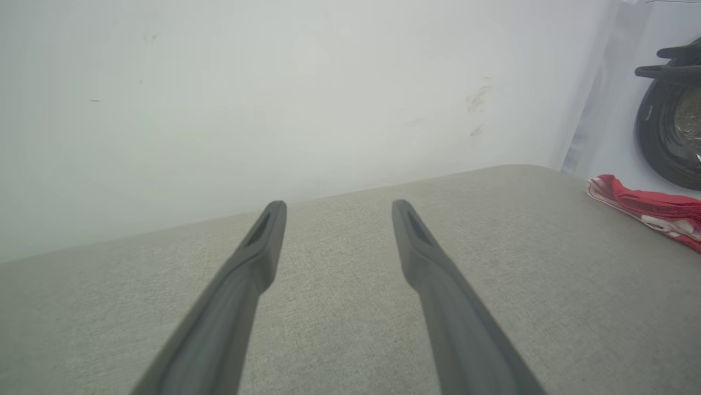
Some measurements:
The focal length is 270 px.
Say the depth of the spot at pixel x=83, y=177. (in metres) Answer in a sentence.
It's 0.455 m away.
If I'm looking through this camera, how far away is the spot at pixel x=533, y=348? (in metres) Tell me briefly.
0.207 m, roughly.
How far is the spot at pixel x=477, y=176 from me, looking through this camera? (in metres) Tell me briefly.
Close to 0.522 m.
Give me the depth of the spot at pixel x=503, y=213. (in metres) Answer in a sentence.
The camera is 0.386 m from the spot at pixel x=503, y=213.
Work out whether the spot at pixel x=644, y=127 or the spot at pixel x=457, y=253 is the more distant one. Tell me briefly.
The spot at pixel x=644, y=127, by depth.
